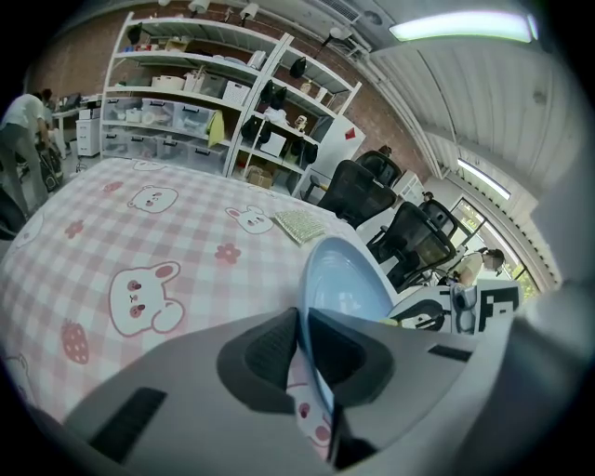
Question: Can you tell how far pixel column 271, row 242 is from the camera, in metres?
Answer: 0.242 metres

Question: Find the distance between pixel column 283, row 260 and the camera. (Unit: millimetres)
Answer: 226 millimetres

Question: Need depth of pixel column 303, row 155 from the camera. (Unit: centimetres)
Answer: 172.3 centimetres

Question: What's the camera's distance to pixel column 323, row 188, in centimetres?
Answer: 138.8 centimetres

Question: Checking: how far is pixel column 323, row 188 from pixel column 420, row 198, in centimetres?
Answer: 367.5 centimetres

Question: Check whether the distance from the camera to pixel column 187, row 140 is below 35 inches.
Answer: no

